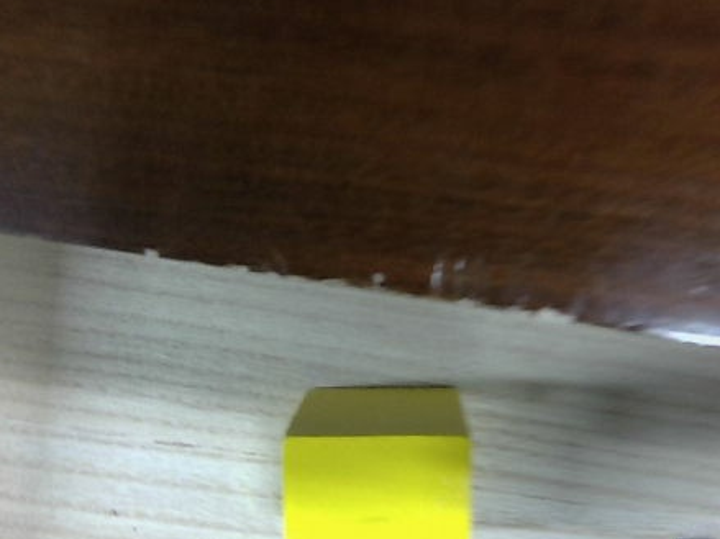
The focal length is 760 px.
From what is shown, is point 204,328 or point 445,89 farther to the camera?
point 204,328

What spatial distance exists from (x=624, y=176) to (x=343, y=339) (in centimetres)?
11.9

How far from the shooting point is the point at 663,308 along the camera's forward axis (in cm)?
15.2

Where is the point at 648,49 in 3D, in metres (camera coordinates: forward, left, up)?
(0.150, -0.057, 0.043)

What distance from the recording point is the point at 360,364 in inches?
9.71

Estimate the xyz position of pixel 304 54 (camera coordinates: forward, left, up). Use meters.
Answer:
(0.153, 0.011, 0.043)

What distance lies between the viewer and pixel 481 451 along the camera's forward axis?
0.812 ft

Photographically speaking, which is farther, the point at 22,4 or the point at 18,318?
the point at 18,318

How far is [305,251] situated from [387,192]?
0.067ft

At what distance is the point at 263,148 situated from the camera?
154 mm

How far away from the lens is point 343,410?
22.4 cm

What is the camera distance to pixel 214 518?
0.832 feet

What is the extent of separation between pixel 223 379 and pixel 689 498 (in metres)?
0.158

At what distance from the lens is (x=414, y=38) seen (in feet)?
0.498

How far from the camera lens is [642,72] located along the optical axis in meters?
0.150

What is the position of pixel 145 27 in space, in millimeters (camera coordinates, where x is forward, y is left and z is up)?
(154, 42, 48)

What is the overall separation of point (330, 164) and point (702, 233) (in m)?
0.076

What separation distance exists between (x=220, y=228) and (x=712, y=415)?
0.580 ft

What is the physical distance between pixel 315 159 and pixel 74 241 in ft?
0.169

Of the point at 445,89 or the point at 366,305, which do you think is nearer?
the point at 445,89

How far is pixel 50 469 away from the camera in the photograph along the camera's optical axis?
10.02 inches
